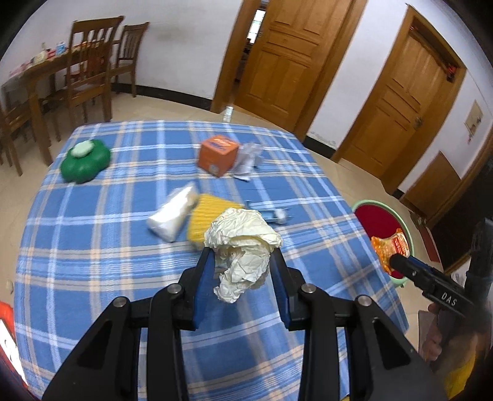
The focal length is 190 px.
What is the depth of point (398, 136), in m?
1.54
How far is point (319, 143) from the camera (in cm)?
171.1
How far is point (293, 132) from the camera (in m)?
1.86
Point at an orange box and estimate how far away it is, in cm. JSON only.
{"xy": [218, 152], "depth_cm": 26.1}
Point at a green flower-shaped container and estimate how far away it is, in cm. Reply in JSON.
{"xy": [83, 169], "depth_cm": 19.5}
